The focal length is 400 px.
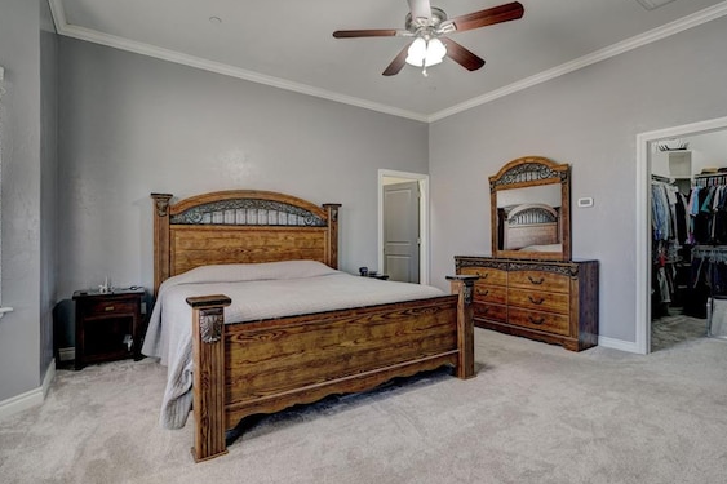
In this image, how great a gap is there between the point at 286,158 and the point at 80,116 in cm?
198

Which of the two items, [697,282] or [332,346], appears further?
[697,282]

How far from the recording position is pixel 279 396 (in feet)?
7.45

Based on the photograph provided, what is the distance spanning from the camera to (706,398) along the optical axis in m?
2.64

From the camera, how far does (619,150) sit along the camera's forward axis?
3846mm

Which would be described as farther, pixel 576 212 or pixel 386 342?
pixel 576 212

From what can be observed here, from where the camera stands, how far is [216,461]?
197cm

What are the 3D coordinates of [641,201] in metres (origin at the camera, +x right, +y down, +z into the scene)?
(2.60, -0.37, 3.65)

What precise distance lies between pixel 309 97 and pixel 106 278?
300cm

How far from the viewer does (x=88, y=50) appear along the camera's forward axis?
373 centimetres

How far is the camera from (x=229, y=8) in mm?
3290

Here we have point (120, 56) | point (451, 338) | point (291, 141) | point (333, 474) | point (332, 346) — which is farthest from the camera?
point (291, 141)

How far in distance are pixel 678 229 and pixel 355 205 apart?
14.7 ft

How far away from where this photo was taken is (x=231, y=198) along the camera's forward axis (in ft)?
14.3

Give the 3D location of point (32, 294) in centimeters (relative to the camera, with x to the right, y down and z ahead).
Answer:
(-210, 34, 260)

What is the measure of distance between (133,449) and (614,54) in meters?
4.98

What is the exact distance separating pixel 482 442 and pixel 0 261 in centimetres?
299

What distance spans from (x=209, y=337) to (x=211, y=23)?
2.87m

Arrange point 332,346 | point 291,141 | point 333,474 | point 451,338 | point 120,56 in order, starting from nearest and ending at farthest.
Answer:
point 333,474 → point 332,346 → point 451,338 → point 120,56 → point 291,141

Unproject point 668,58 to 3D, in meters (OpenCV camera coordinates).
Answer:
(2.72, -1.63, 3.49)

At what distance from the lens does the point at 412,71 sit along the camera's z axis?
14.5ft

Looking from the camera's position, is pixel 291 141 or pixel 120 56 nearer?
pixel 120 56

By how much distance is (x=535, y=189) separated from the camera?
458 cm
